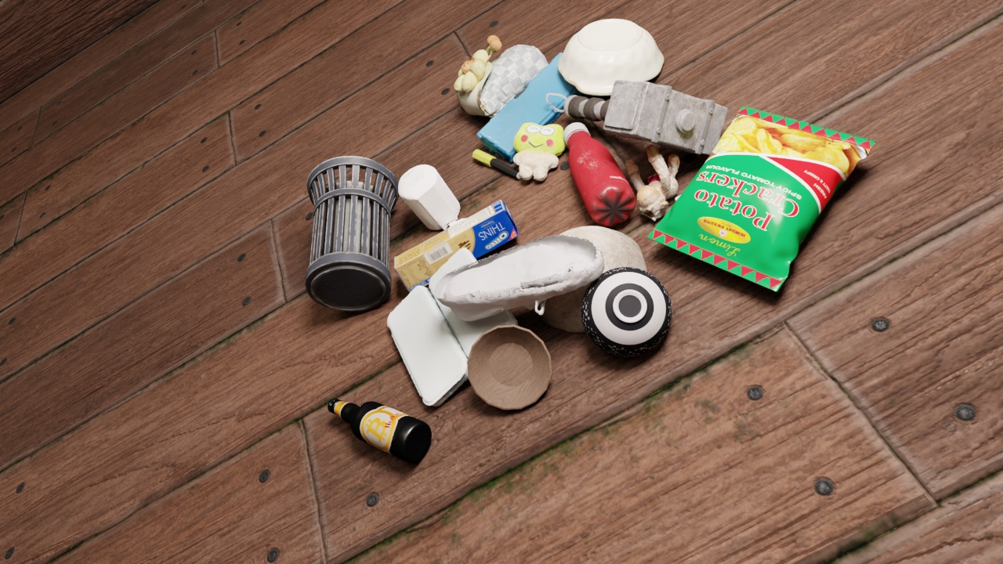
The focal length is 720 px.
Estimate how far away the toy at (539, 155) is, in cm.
124.8
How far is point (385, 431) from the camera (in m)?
1.014
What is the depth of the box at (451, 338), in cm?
109.2
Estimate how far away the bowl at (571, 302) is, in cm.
104.2
